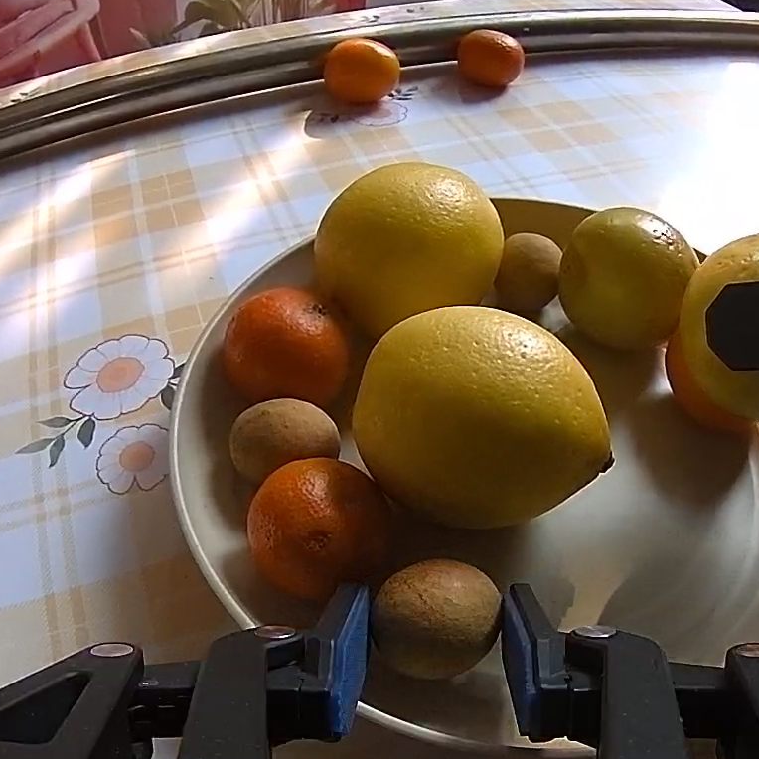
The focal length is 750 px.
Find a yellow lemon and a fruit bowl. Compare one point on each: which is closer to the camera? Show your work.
Yellow lemon: at (475, 416), depth ≈ 15.8 cm
Fruit bowl: at (706, 541), depth ≈ 19.8 cm
Depths: 15.8 < 19.8
Closer: yellow lemon
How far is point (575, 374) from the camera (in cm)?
17.1
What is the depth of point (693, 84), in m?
0.41
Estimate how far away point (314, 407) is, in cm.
19.3
